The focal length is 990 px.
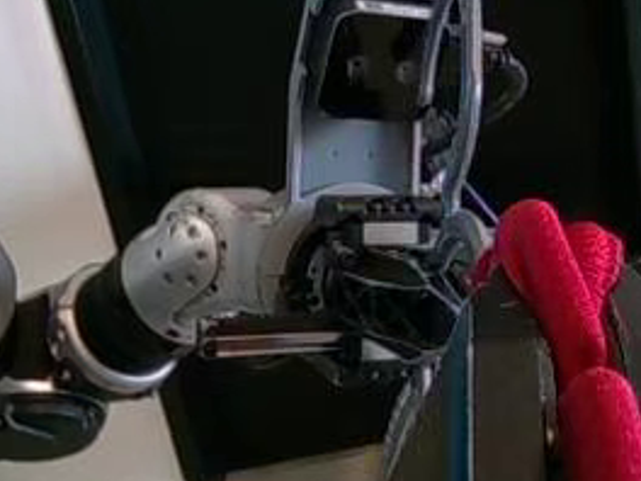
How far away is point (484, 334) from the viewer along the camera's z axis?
8.2cm

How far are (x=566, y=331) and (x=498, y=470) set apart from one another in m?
0.015

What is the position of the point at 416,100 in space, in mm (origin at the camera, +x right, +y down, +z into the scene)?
(31, -45, 313)

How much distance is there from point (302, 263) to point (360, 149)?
0.042 m

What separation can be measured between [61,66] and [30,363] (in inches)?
38.59

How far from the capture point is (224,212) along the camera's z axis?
39.6 centimetres

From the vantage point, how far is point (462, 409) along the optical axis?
7.6 cm

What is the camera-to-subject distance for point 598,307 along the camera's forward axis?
85 mm

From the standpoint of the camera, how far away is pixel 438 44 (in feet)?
0.981

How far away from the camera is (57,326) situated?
0.459 m

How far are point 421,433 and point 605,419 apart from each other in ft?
0.050

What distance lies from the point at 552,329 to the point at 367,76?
0.238 metres

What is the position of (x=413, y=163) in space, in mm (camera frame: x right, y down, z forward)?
(31, -26, 329)

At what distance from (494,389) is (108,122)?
4.506ft

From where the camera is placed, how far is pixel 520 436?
0.073 m

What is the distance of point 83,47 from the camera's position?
53.05 inches

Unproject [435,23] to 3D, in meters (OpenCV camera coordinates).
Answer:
(0.035, -0.066, 0.293)

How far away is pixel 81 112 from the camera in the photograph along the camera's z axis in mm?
1396
